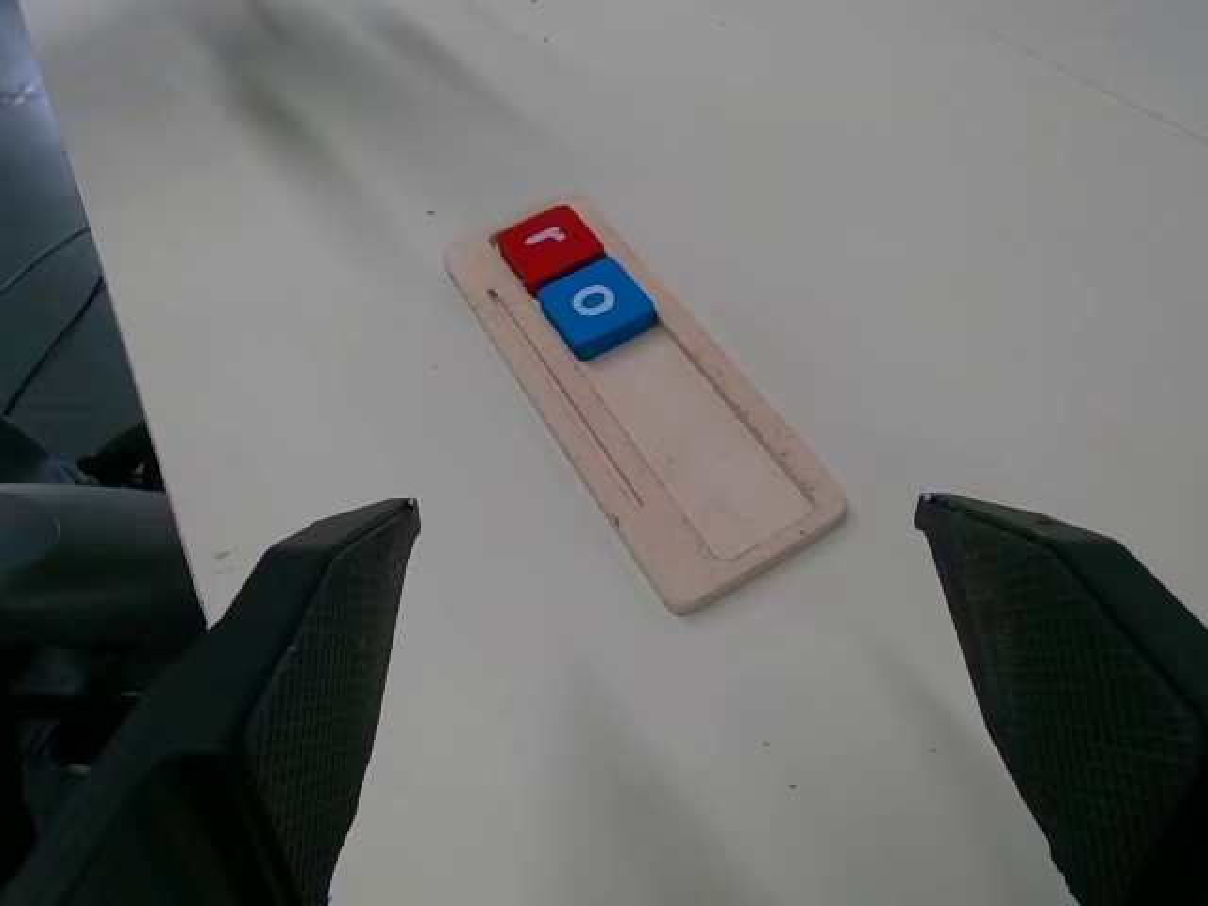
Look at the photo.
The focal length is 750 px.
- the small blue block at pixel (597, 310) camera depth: 24.7 centimeters
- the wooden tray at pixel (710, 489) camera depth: 21.6 centimeters
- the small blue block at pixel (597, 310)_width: 3.2 centimeters
